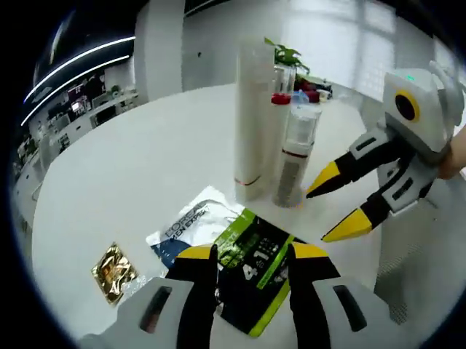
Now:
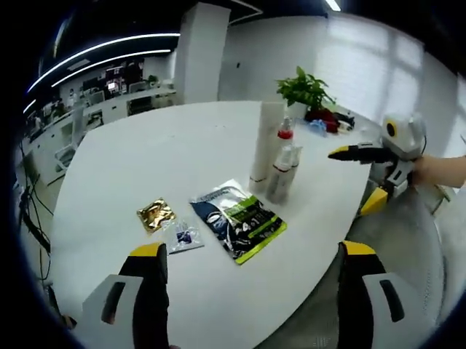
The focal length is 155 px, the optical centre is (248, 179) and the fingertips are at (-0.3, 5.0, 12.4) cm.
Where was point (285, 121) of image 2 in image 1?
[277, 73]
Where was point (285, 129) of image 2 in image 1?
[280, 90]
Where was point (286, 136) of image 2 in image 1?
[282, 100]
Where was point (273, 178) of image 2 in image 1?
[284, 170]
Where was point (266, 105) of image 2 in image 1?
[247, 48]
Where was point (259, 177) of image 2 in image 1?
[250, 177]
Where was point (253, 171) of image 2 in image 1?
[238, 167]
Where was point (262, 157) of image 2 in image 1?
[251, 141]
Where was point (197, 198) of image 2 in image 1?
[161, 235]
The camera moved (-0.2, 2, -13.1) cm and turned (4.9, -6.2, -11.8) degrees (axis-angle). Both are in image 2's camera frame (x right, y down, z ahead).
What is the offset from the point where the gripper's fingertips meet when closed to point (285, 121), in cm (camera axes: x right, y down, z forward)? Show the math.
Match in image 1: (277, 73)
Lens distortion: too large to triangulate
Estimated depth ≈ 27.9 cm
Right of the camera ≈ 7.2 cm
Down from the camera ≈ -11.3 cm
From the fingertips = (right, down, depth) − fingertips = (7.2, -11.3, 27.9) − (-0.3, 5.0, 12.4) = (7.5, -16.3, 15.5) cm
If I closed now, would that point be between the fingertips? no
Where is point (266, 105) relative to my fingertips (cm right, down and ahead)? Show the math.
Match in image 1: (247, 48)
Lens distortion: too large to triangulate
Estimated depth ≈ 22.1 cm
Right of the camera ≈ 2.9 cm
Down from the camera ≈ -11.5 cm
From the fingertips = (right, down, depth) − fingertips = (2.9, -11.5, 22.1) − (-0.3, 5.0, 12.4) = (3.2, -16.5, 9.7) cm
If I closed now, would that point be between the fingertips? no
